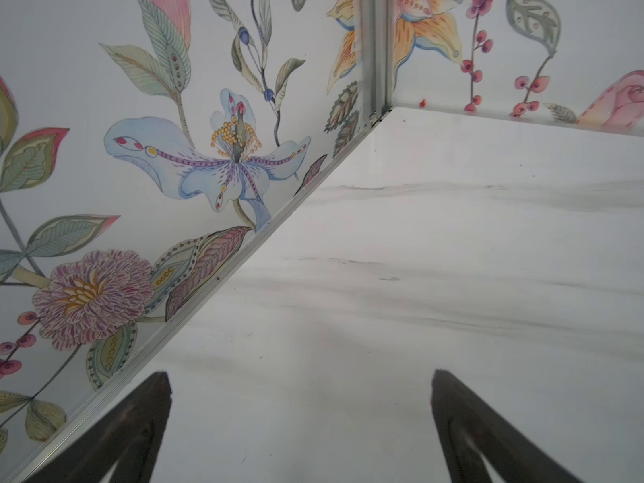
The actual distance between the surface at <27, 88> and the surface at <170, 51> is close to 10 centimetres.
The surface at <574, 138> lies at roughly 30 centimetres from the camera.
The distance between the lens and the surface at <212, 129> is 26 centimetres.
